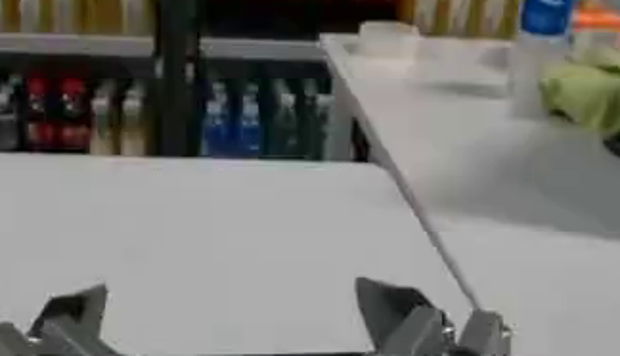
- the spot at pixel column 446, row 20 distance from viewpoint (cm): 141.7
- the spot at pixel column 477, row 106 → the spot at pixel column 446, row 20 length (cm): 57.7
- true distance the spot at pixel column 41, row 200 to the spot at pixel column 69, row 58 (cm): 101.9
- shallower of the spot at pixel column 41, row 200 and the spot at pixel column 571, row 165: spot at pixel column 41, row 200
- the spot at pixel column 263, row 222 z distance from camera (cm): 54.4
- camera depth of the spot at pixel column 69, row 58 (cm): 144.3
